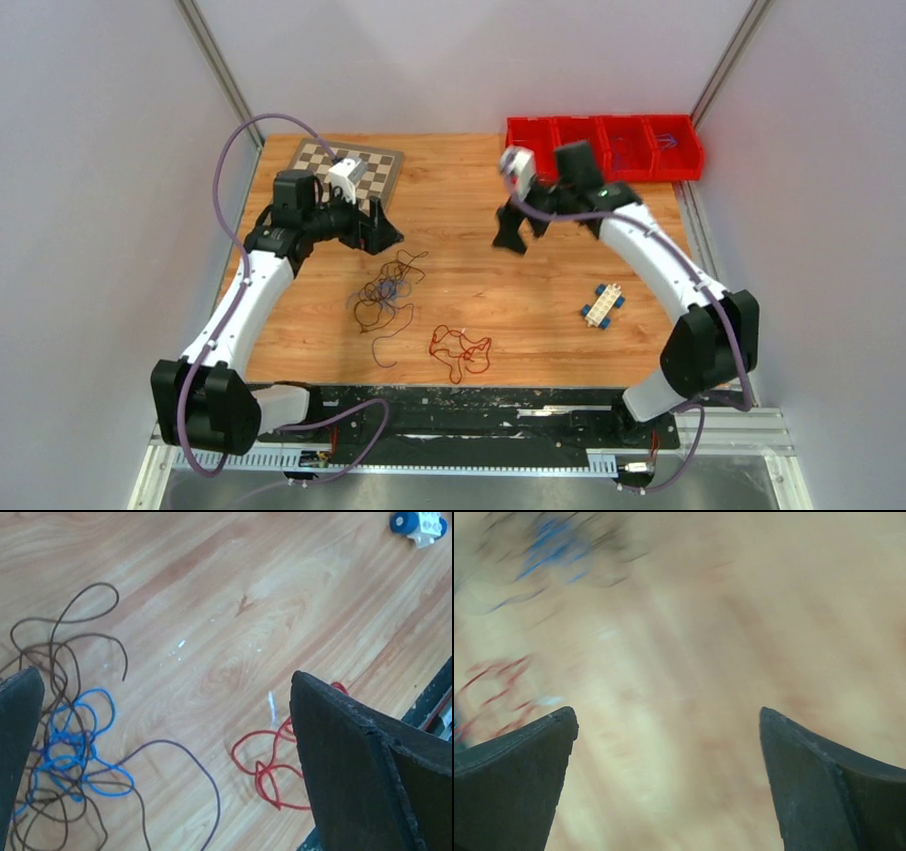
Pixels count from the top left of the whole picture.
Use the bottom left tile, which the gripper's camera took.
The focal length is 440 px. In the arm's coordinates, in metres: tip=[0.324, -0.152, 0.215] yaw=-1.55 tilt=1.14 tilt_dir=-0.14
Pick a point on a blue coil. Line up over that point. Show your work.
Blue coil: pixel (80, 751)
Going straight down, the gripper lands at: (77, 705)
Error right in the picture ~ 0.004 m
Error up in the picture ~ -0.035 m
Picture right, in the arm's axes = (cos(yaw), sin(yaw)) = (cos(-1.55), sin(-1.55)) = (0.021, -1.000)
Picture up, in the arm's axes = (-sin(yaw), cos(yaw)) = (1.000, 0.021)
Move = error right * picture right + error up * picture up = 0.004 * (0.021, -1.000) + (-0.035) * (1.000, 0.021) = (-0.035, -0.005) m
Target = tip + move = (0.324, -0.152) + (-0.035, -0.005) = (0.289, -0.157) m
Distance to move = sqrt((-0.035)**2 + (-0.005)**2) = 0.035 m
Already lined up (within 0.02 m)? 0.035 >= 0.02, so no
